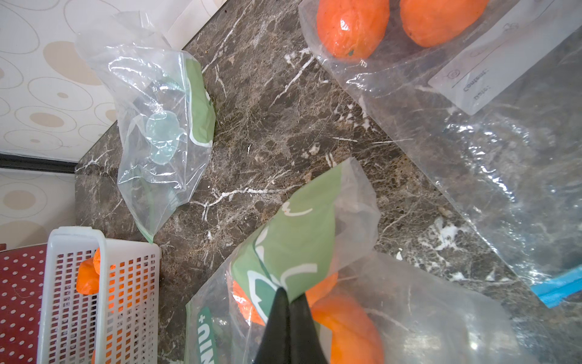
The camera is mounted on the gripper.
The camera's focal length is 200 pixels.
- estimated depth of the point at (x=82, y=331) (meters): 0.432
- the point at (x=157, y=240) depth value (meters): 0.412
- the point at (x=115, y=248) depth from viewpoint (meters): 0.315
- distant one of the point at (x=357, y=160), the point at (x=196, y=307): point at (x=196, y=307)
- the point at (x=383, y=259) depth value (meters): 0.212
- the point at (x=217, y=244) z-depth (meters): 0.332
